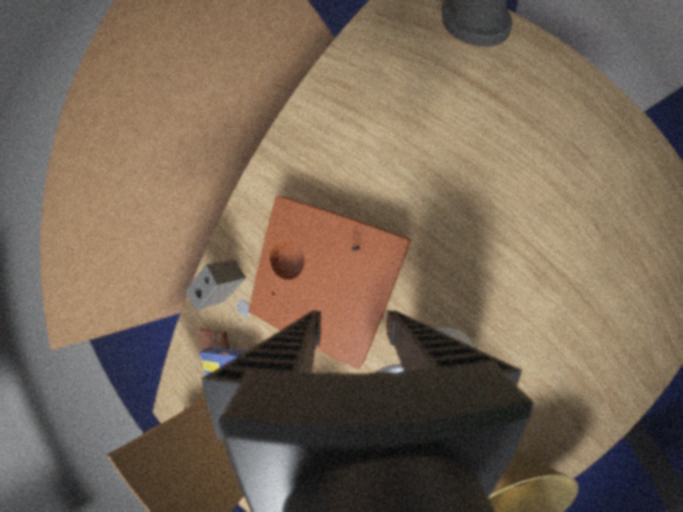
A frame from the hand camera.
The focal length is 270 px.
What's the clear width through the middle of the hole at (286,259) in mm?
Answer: 48
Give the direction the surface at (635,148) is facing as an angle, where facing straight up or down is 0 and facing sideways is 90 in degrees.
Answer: 0
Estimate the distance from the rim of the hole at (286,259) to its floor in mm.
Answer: 18
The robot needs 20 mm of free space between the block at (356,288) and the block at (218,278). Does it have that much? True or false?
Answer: true
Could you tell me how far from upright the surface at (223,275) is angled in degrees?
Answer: 0
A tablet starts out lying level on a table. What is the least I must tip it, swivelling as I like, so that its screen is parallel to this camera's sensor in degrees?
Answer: 21
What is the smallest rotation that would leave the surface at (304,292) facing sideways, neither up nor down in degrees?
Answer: 90
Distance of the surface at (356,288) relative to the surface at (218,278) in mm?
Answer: 177
